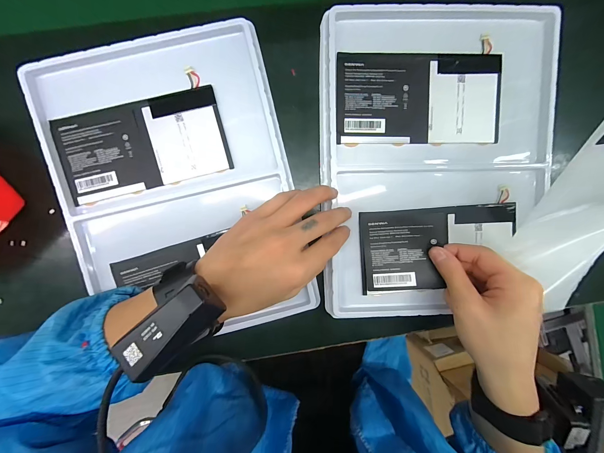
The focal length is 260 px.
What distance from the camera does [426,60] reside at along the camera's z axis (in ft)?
0.869

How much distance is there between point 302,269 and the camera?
20.5cm

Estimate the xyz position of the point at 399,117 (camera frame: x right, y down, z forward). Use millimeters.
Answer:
(103, -115, 271)

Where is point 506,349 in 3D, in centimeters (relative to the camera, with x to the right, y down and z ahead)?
(17.1, 10.3, 21.4)

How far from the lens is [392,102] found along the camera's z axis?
10.59 inches

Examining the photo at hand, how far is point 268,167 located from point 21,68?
26.1cm

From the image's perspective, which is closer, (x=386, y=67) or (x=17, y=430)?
(x=17, y=430)

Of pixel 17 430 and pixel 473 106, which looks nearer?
pixel 17 430

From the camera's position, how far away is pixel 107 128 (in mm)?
274

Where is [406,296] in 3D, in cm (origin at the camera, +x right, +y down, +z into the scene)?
(11.9, 8.0, 29.2)

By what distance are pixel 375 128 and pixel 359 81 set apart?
5.1 centimetres

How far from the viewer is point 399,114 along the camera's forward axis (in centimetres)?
27.1

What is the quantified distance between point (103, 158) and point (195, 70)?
0.137 m

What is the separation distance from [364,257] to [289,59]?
0.234m

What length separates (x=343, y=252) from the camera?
27.9 cm

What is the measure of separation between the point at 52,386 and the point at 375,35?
40.9 centimetres

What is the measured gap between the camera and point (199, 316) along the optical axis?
0.552 feet

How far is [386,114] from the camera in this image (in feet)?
0.886

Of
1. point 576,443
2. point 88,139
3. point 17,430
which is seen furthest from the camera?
point 88,139

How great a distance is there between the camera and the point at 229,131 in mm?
281

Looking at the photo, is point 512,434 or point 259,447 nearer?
point 259,447

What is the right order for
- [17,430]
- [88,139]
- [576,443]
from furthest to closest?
1. [88,139]
2. [576,443]
3. [17,430]

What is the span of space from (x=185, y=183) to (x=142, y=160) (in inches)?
2.01
